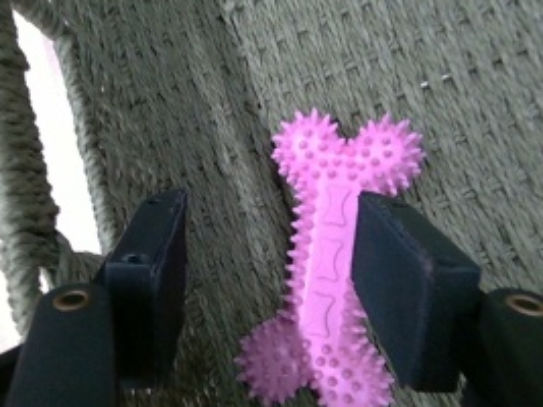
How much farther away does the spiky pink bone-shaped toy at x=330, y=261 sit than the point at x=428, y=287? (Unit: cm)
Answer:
roughly 9.2 centimetres
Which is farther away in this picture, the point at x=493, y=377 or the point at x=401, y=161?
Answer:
the point at x=401, y=161
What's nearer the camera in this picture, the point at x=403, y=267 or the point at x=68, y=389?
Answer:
the point at x=68, y=389
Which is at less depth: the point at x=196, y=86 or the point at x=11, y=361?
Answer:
the point at x=11, y=361
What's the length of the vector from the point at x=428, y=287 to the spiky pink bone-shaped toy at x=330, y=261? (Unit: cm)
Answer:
roughly 9.2 centimetres
